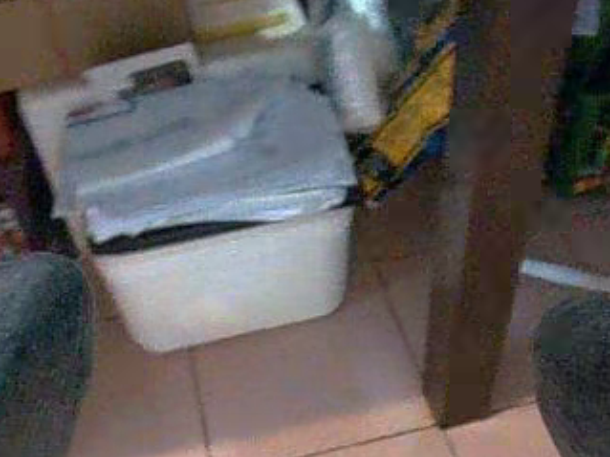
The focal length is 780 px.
Q: Which of point 62,71 and point 41,427 is at the front, depth-wise?
A. point 41,427
B. point 62,71
A: A. point 41,427
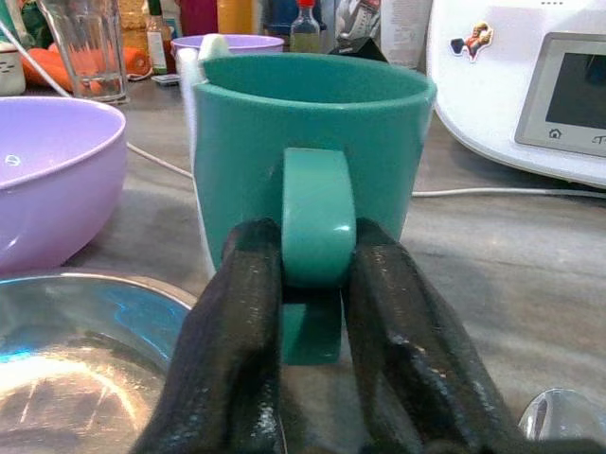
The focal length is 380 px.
Q: Which of point 565,374 and point 296,319 is at the front, depth-wise?
A. point 296,319
B. point 565,374
A: A. point 296,319
